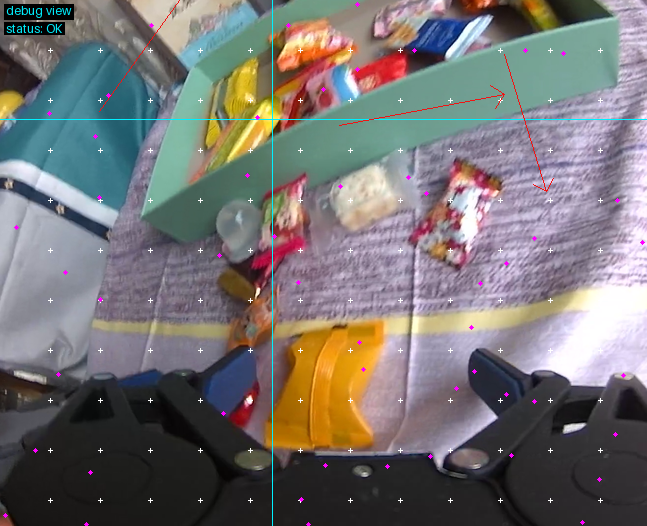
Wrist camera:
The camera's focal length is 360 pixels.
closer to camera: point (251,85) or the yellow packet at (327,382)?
The yellow packet at (327,382) is closer.
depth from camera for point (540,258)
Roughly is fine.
It's roughly 0.16 metres from the lens.
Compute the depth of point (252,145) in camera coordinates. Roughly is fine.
Roughly 0.28 metres from the viewpoint.
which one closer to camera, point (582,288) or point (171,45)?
Point (582,288) is in front.
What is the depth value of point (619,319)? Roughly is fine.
0.13 metres or so.
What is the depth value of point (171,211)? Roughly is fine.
It's 0.28 metres away.
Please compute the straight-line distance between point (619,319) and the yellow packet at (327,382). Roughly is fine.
About 0.15 metres.
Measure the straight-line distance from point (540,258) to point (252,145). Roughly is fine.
Roughly 0.22 metres in a straight line.
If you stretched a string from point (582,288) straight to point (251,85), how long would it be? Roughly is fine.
0.37 metres or so.
